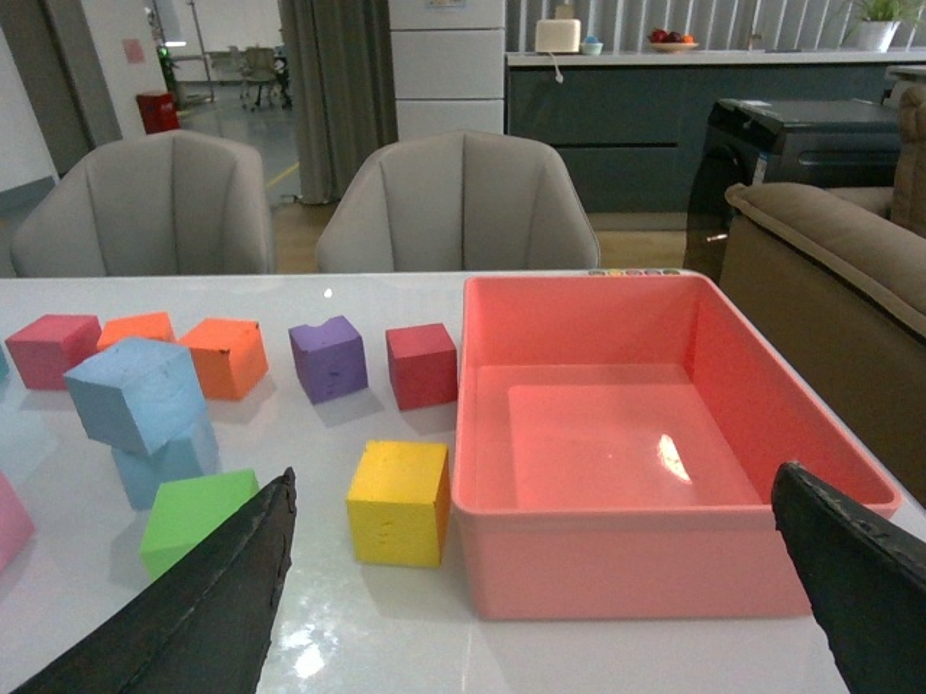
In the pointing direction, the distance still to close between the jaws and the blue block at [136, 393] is 10.1 inches.
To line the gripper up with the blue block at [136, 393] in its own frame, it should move 9.4 inches left and 6.2 inches down.
